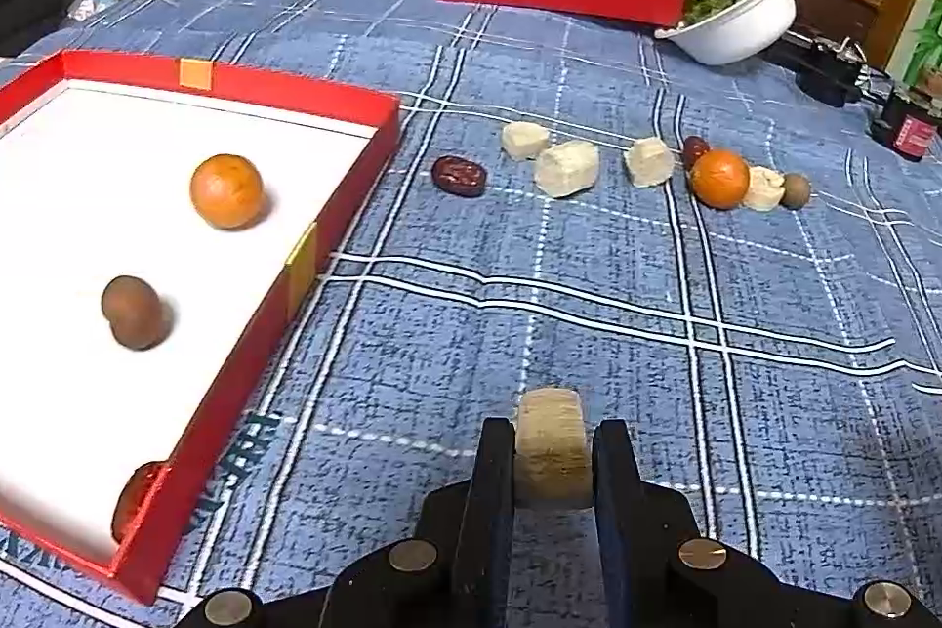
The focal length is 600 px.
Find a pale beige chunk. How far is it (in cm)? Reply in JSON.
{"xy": [552, 439], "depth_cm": 11.4}
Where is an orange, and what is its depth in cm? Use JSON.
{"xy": [720, 177], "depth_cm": 31.9}
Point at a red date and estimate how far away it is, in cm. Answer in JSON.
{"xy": [460, 175], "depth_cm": 28.6}
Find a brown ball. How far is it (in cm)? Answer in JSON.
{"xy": [135, 312], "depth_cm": 17.3}
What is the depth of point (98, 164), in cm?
25.0
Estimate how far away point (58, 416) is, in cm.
15.3
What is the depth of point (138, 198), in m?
0.238
